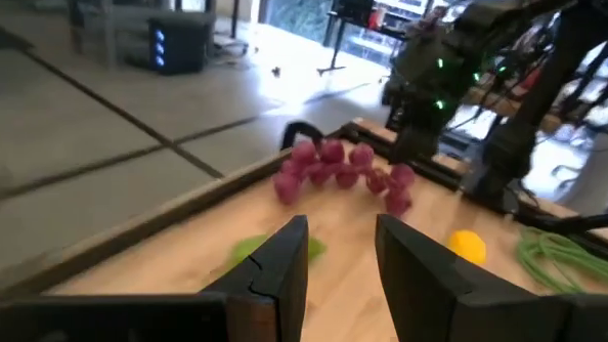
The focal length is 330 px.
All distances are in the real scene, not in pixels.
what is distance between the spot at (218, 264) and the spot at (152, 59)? ~3.40 metres.
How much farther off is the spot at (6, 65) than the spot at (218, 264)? ~2.37 metres.
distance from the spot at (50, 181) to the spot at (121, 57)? ~2.04 metres.
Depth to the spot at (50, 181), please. ~1.73 metres.
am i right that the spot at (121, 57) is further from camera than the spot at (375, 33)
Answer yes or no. No.
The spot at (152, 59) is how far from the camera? ~3.28 metres.
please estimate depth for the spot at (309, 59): ~4.84 metres.
